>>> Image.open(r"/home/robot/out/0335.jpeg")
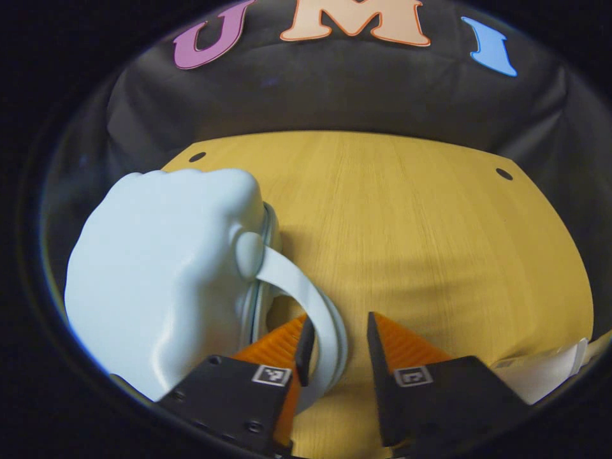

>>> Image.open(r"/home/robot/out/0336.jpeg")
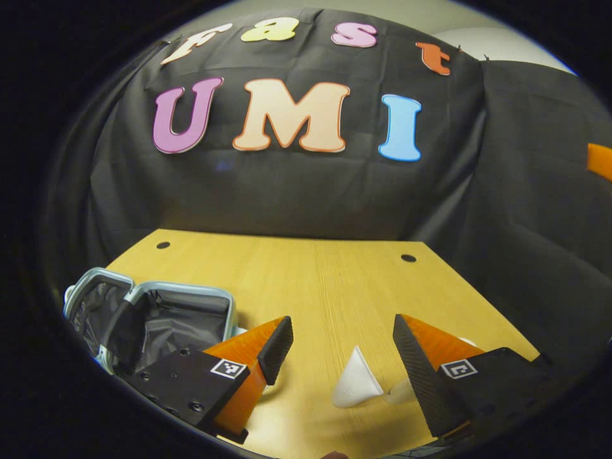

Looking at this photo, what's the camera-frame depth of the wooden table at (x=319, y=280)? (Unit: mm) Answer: 478 millimeters
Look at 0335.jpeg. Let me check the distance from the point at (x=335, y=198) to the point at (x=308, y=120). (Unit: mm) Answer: 335 millimeters
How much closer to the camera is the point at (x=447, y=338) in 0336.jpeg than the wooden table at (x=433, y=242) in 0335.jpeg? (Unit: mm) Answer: 160 millimeters
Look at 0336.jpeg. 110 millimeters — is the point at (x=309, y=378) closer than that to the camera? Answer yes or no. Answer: no
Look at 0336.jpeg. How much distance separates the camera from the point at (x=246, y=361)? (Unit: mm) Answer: 78 millimeters
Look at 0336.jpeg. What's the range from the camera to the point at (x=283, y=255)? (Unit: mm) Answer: 585 millimeters
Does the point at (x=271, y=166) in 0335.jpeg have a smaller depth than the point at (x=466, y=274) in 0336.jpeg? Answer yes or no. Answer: yes
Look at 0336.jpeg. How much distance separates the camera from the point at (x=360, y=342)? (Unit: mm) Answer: 296 millimeters
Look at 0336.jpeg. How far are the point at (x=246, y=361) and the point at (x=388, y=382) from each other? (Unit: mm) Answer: 272 millimeters
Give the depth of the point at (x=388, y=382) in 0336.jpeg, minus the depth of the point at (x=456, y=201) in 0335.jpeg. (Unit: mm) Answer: -78 millimeters
